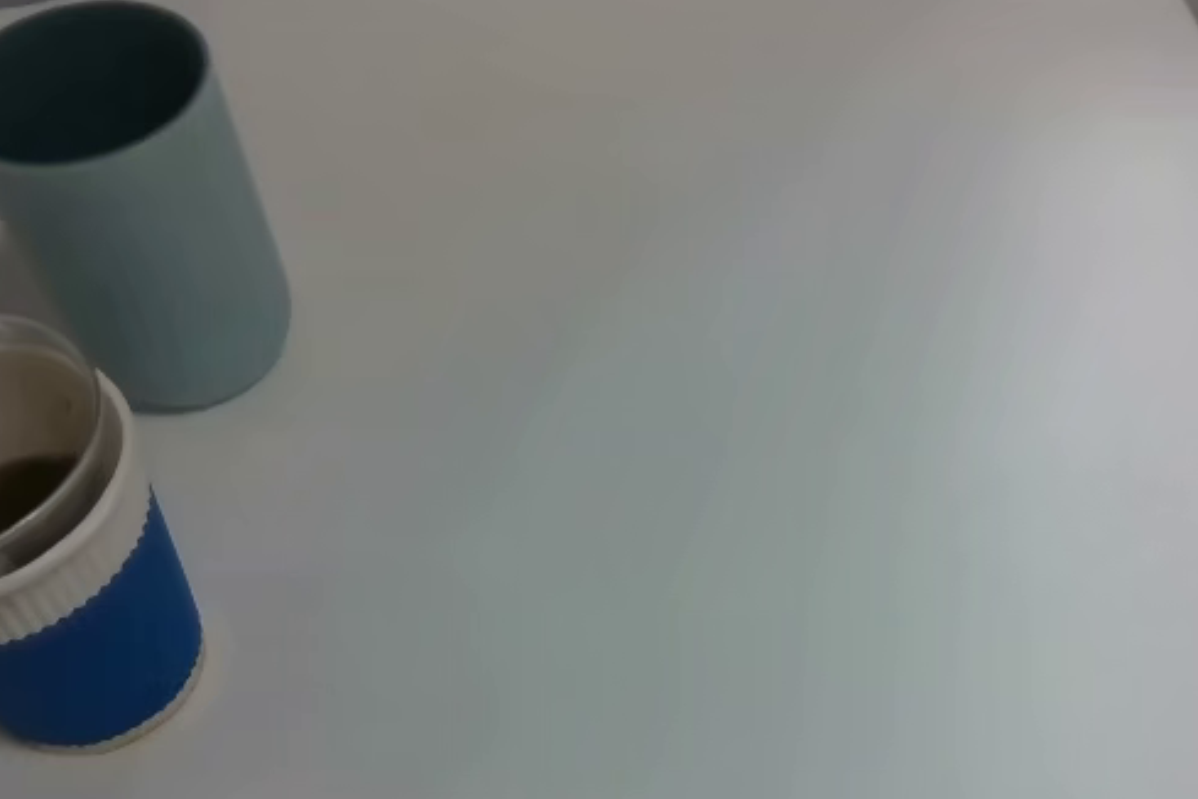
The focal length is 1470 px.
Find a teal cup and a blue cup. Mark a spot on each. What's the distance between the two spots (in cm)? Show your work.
Teal cup: at (121, 207), depth: about 38.8 cm
Blue cup: at (47, 577), depth: about 32.1 cm
Difference in the image plane: about 9.7 cm
Depth difference = 38.8 - 32.1 = 6.7 cm
Distance = sqrt(difference in the image plane^2 + depth difference^2) = sqrt(9.7^2 + 6.7^2) = 11.8 cm
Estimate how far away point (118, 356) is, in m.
0.43
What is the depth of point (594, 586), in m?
0.41
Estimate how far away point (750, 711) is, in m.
0.39
